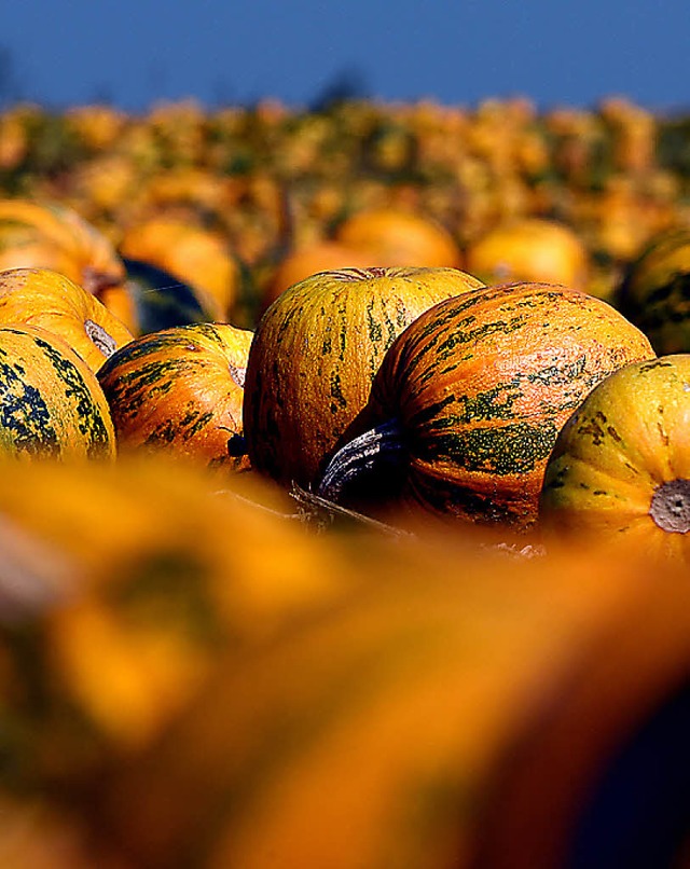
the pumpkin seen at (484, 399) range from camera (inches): 62.9
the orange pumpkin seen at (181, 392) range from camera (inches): 75.1
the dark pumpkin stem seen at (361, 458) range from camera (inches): 65.0
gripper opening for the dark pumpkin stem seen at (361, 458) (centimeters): 3.3
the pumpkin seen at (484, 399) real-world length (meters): 0.300
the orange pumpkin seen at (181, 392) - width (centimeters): 15.6
